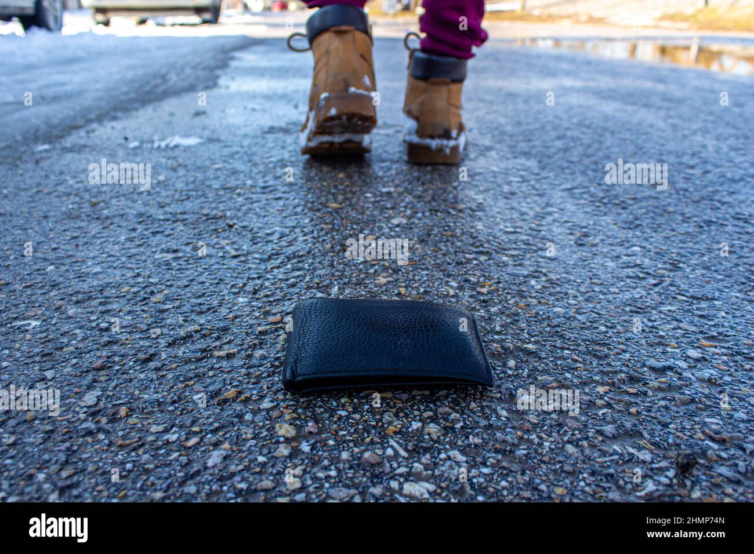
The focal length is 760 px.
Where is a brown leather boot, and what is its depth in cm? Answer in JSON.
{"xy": [339, 84], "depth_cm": 77.6}
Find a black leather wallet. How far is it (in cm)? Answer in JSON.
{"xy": [382, 345], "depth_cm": 50.0}
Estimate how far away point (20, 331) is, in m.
0.54
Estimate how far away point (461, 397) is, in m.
0.49
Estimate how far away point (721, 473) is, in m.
0.45
